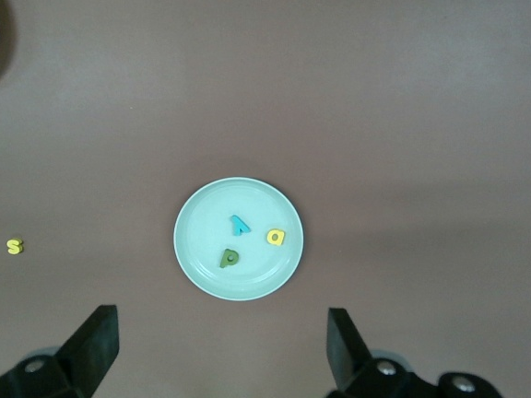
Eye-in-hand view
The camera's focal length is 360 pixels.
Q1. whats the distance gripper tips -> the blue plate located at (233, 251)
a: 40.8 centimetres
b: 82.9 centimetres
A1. a

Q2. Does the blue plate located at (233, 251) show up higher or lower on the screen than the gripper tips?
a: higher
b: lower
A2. a

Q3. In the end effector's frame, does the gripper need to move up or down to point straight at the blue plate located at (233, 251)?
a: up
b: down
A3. b

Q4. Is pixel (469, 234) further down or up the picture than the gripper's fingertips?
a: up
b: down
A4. a

